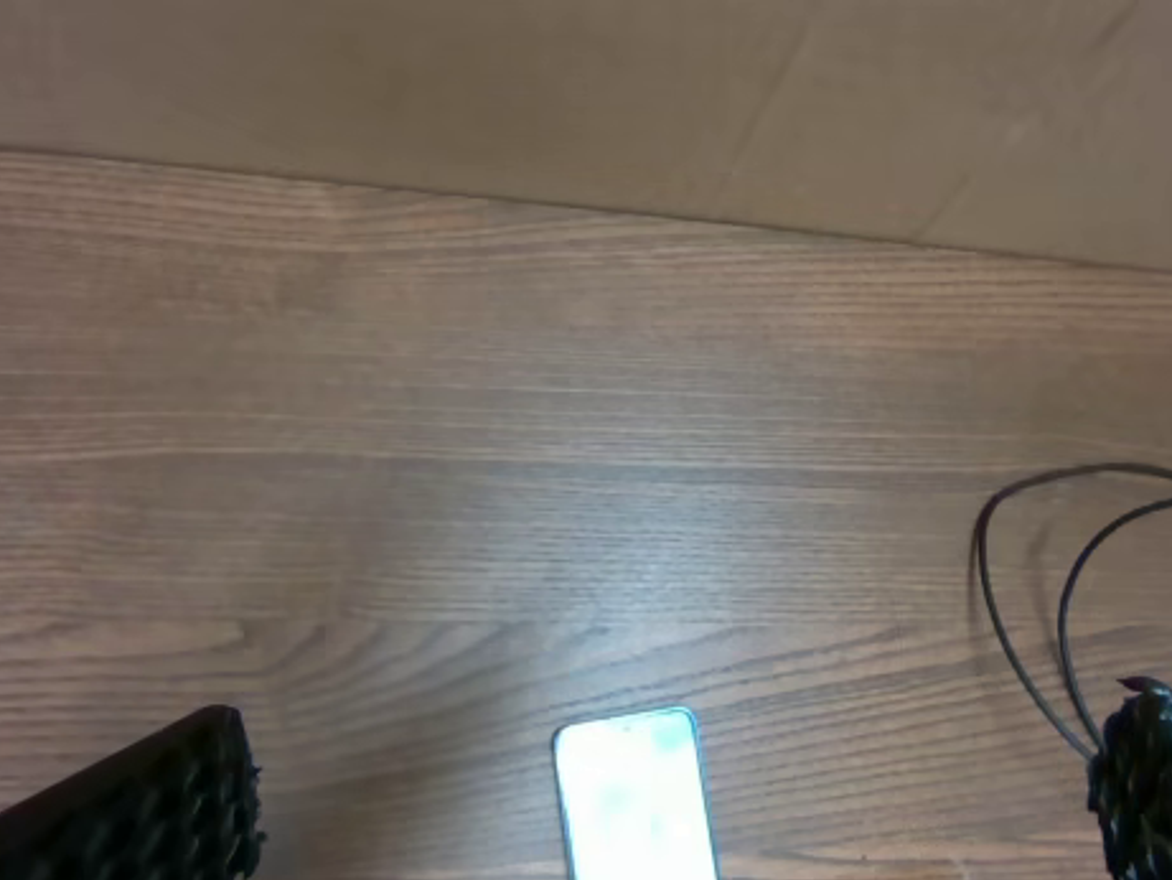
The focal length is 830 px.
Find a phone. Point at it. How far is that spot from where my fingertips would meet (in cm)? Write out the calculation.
Where the fingertips would meet: pixel (645, 751), depth ≈ 9.5 cm
Phone: pixel (641, 855), depth ≈ 42.2 cm
Forward = object depth - fingertip depth = 42.2 - 9.5 = 32.7 cm
Right of the fingertips ≈ -0.5 cm
Down from the fingertips ≈ 17.0 cm
Total distance = √(forward² + right² + down²) = √(32.7² + (-0.5)² + 17.0²) = 36.9 cm
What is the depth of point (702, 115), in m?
0.441
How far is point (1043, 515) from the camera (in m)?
0.534
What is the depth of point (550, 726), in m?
0.435
